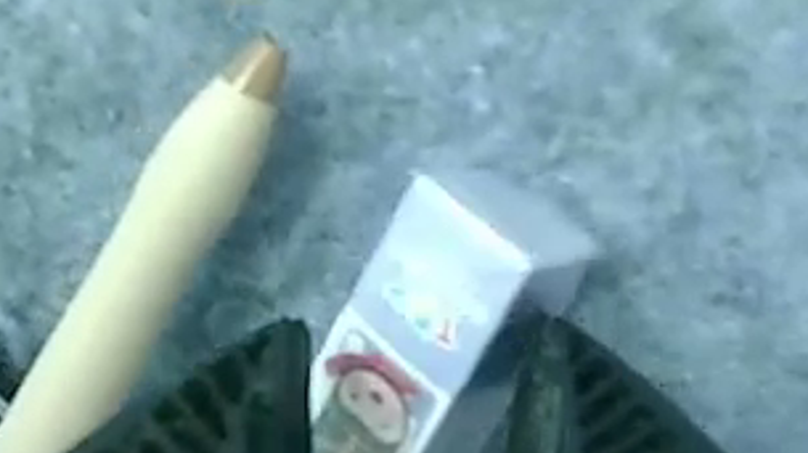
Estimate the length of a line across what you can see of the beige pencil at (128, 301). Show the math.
Actual size ≈ 1.0 cm
Edges: (86, 277), (169, 324)
Size in the image = √((169 - 86)² + (324 - 277)²) = 95 px
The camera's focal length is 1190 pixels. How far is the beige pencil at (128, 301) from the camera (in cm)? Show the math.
Distance from the camera = focal length · actual size / size in the image = 1190 · 1.0 / 95 = 12.5 cm
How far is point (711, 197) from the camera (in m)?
0.125
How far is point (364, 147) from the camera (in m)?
0.133
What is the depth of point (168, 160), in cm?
12.5
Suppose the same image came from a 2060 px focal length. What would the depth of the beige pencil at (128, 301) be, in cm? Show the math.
Distance from the camera = focal length · actual size / size in the image = 2060 · 1.0 / 95 = 21.7 cm
